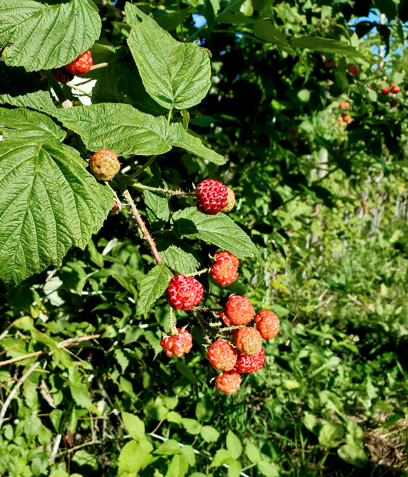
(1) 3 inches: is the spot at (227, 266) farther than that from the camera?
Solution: yes
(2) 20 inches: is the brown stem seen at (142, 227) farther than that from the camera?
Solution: no
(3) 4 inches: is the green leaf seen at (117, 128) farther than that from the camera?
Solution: yes
